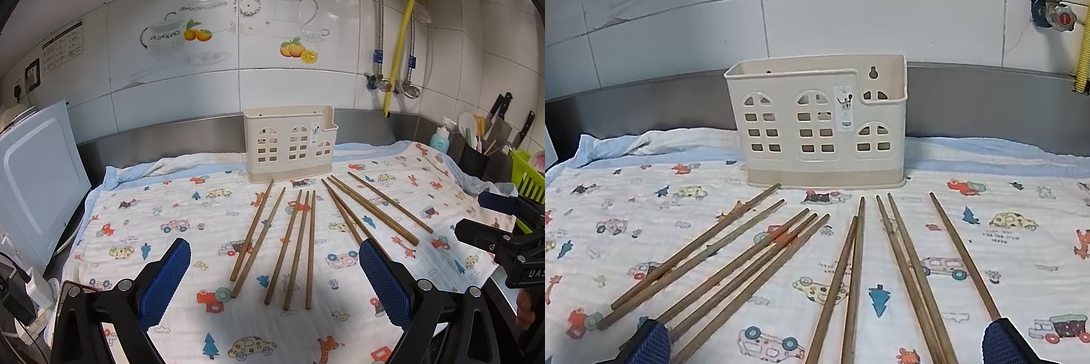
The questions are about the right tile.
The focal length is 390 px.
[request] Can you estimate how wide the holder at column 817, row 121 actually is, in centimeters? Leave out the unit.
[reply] 18.9
